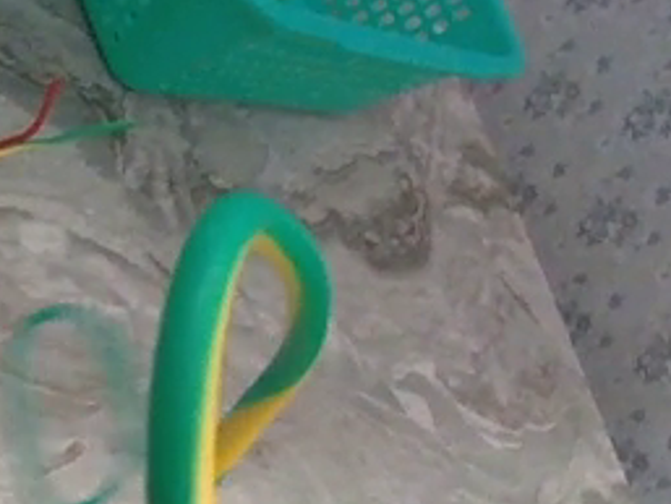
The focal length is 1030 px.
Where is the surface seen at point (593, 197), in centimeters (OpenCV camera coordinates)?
(20.1, -4.2, 82.5)

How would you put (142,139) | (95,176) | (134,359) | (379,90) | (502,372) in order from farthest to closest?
(502,372) → (379,90) → (142,139) → (95,176) → (134,359)

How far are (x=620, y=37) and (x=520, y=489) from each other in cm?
39.3

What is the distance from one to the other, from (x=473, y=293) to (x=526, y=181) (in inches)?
8.92

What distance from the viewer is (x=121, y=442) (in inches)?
15.08

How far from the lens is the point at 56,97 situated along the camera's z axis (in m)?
0.45

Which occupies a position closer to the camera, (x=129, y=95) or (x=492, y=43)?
(x=129, y=95)

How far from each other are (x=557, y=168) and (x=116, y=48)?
18.42 inches

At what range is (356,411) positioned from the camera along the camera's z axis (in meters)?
0.51

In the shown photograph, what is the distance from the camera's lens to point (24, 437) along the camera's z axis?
0.35 meters

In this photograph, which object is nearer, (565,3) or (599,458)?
(599,458)

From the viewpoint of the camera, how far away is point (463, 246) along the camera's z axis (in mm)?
680

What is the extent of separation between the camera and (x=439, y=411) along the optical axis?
0.57 metres

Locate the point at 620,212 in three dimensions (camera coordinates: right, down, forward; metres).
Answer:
(0.218, -0.029, 0.812)

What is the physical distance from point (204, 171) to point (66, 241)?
10.9 centimetres

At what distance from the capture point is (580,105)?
0.84 m

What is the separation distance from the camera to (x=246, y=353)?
1.520 ft

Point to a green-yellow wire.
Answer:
(181,424)
